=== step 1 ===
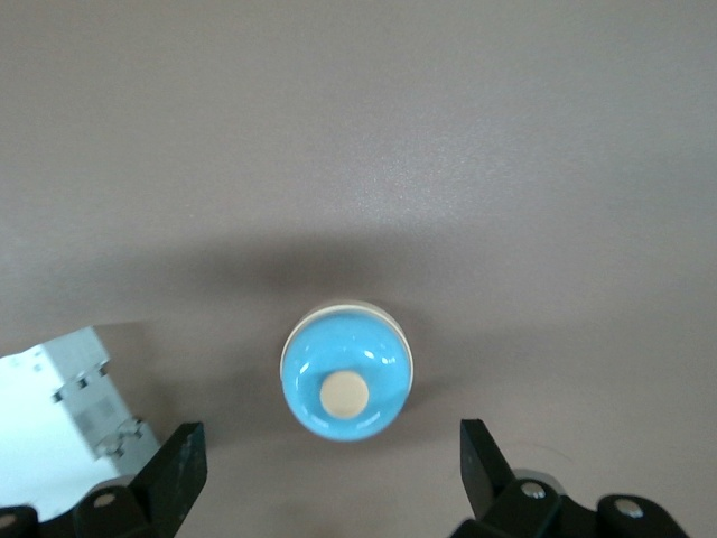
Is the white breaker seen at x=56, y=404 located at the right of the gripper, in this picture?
Nope.

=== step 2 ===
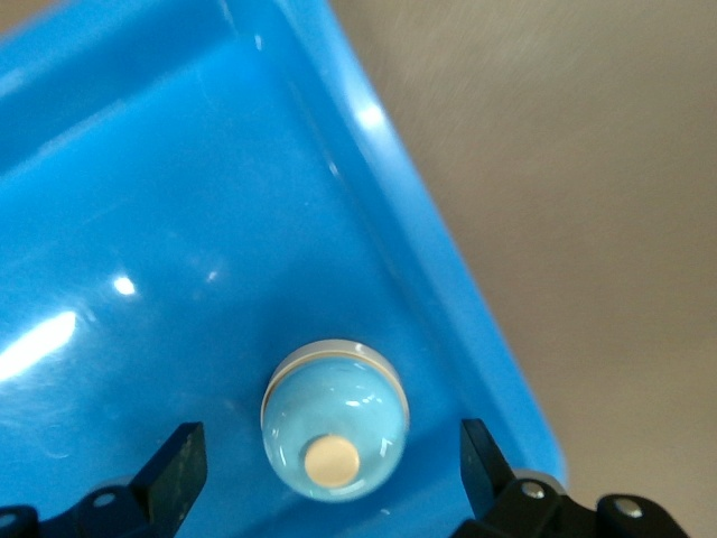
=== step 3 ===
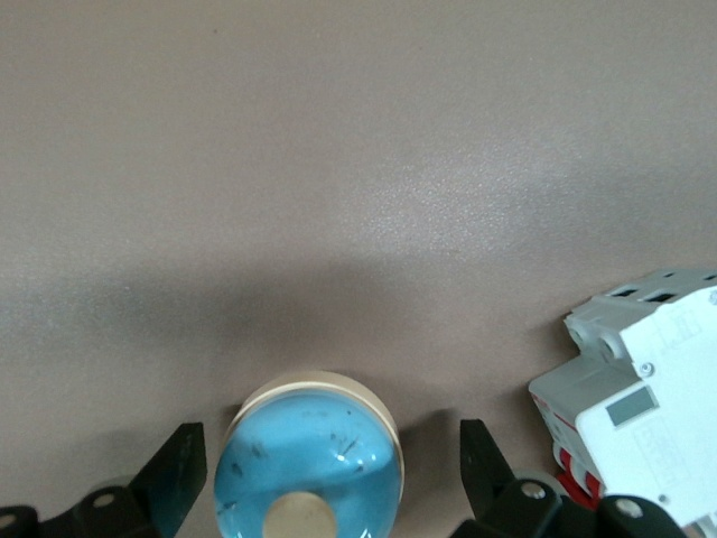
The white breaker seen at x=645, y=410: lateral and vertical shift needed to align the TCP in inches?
Right 3.6 inches; up 1.0 inches.

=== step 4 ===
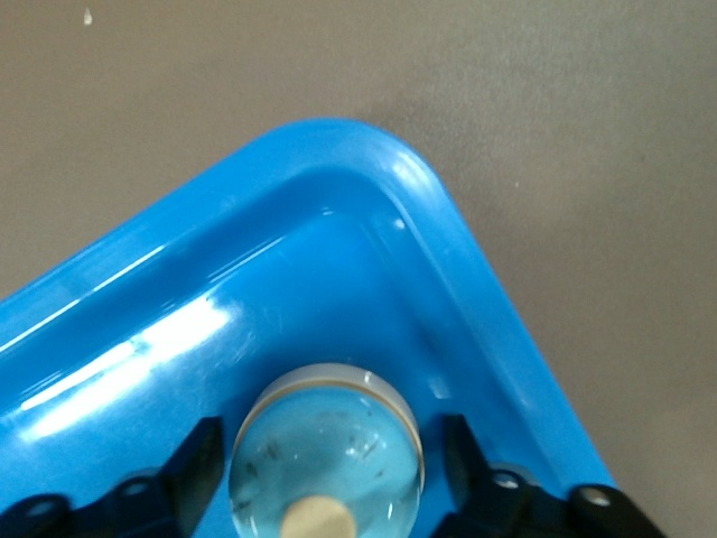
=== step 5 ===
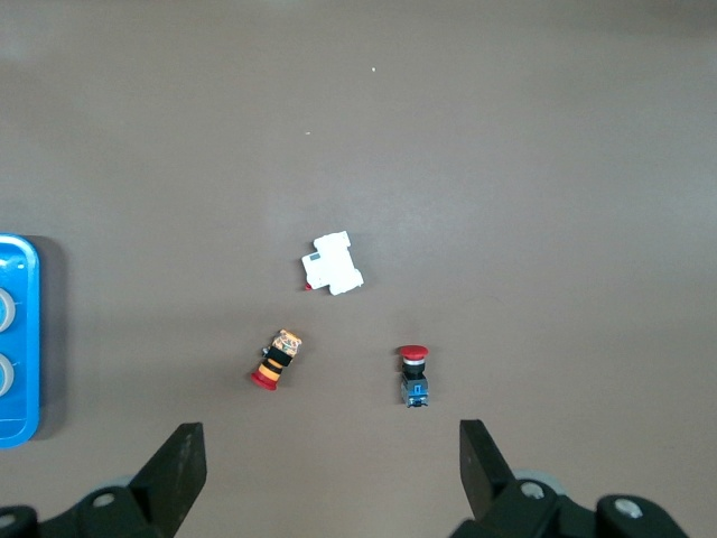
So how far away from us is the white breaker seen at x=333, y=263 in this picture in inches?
22.2 inches.

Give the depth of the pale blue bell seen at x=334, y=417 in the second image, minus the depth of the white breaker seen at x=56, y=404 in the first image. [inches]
-1.1 inches.

